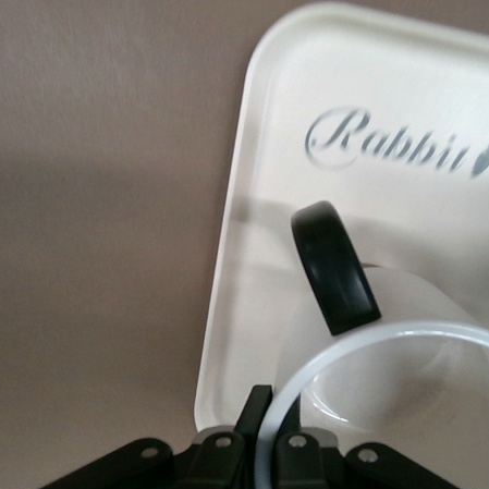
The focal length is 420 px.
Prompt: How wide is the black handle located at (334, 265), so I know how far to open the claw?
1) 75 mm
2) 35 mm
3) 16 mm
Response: 3

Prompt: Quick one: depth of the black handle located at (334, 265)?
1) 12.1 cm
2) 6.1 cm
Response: 1

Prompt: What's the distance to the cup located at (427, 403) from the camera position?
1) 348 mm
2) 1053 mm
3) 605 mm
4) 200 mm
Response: 4

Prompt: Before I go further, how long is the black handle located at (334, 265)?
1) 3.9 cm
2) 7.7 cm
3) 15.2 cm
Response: 1

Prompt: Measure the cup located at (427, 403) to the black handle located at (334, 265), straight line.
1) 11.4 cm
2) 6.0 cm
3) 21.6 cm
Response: 1

